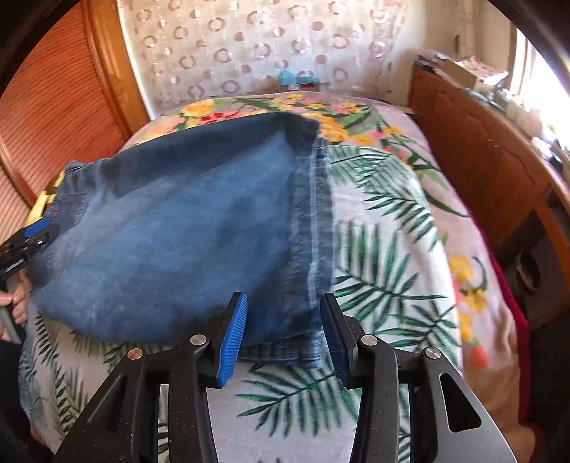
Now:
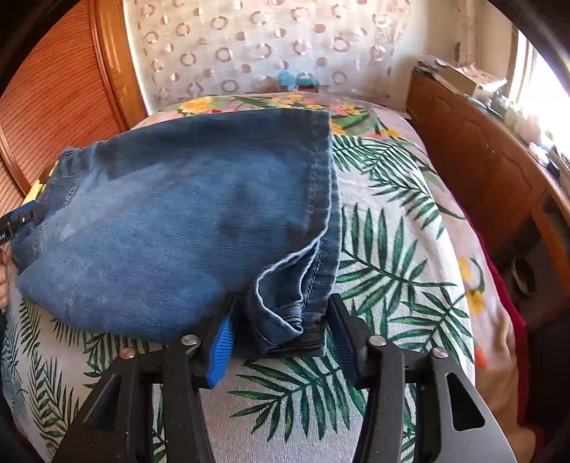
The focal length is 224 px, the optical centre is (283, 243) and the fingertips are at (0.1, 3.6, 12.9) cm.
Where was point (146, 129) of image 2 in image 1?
[145, 145]
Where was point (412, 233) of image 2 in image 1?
[405, 247]
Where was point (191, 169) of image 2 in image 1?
[189, 181]
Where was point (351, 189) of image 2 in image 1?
[346, 204]
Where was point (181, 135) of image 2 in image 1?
[178, 150]
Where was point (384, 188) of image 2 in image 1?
[379, 201]
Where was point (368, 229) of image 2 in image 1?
[361, 245]
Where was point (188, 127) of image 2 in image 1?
[184, 141]
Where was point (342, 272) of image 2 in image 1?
[336, 288]
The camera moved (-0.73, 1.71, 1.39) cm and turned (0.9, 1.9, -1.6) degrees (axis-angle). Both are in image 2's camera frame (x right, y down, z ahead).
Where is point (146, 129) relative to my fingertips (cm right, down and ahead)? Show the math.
Match in image 1: (145, 145)
Lens distortion: too large to triangulate
Estimated depth ≈ 18.4 cm
Right of the camera ≈ -14.8 cm
Down from the camera ≈ -12.3 cm
From the fingertips = (right, down, depth) - fingertips = (-14.8, -12.3, 18.4) - (0.1, 3.6, 12.9) = (-14.9, -15.9, 5.5) cm
Is that point where the fingertips would close? no
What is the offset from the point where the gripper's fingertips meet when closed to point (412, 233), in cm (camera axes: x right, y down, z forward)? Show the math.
Match in image 1: (405, 247)
Lens distortion: too large to triangulate
Estimated depth ≈ 16.4 cm
Right of the camera ≈ 10.8 cm
Down from the camera ≈ -0.9 cm
From the fingertips = (right, down, depth) - fingertips = (10.8, -0.9, 16.4) - (0.1, 3.6, 12.9) = (10.7, -4.5, 3.5) cm
Is that point where the fingertips would close? no
